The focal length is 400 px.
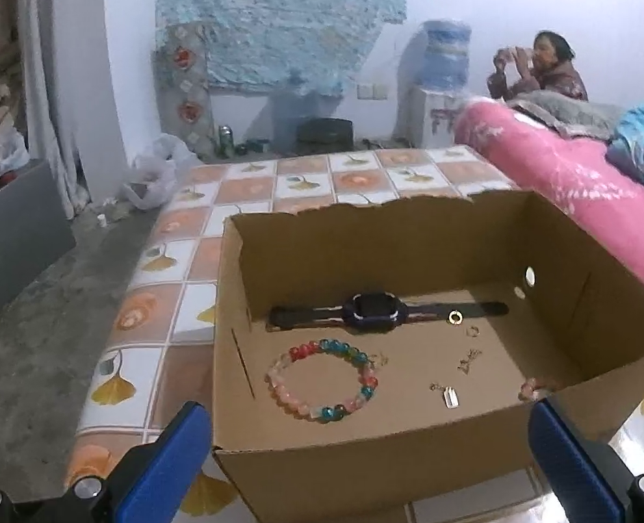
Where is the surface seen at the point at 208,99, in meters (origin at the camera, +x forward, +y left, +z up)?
(1.981, 0.630, 0.876)

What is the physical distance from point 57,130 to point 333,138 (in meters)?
1.350

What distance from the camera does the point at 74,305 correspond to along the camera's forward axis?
1.183 metres

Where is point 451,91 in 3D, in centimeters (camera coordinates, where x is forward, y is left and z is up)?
(191.9, -66.6, 92.6)

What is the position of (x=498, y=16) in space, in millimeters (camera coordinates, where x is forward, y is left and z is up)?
(1792, -939, 1423)

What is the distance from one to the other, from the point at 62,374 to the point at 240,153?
5.182ft

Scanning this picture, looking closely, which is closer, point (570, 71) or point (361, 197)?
point (361, 197)

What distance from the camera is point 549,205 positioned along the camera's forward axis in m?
0.335

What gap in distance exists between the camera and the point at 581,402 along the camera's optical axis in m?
0.180

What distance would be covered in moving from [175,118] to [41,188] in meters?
0.917

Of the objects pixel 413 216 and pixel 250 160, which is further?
pixel 250 160

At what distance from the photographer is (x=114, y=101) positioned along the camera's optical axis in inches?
60.89

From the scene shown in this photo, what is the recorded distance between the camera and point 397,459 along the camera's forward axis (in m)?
0.176

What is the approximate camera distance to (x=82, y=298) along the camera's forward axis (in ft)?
3.971

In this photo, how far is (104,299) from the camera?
1207 mm

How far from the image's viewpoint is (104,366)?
34.3 centimetres

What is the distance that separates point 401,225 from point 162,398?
0.265 m

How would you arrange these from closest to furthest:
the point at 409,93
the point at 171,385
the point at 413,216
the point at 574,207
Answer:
the point at 171,385
the point at 413,216
the point at 574,207
the point at 409,93

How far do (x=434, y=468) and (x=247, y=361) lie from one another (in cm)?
17.3

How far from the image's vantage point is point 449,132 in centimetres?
200.7

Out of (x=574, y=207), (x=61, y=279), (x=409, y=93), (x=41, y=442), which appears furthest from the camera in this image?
(x=409, y=93)

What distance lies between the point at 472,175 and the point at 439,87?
5.060ft

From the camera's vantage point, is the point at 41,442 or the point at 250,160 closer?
the point at 41,442
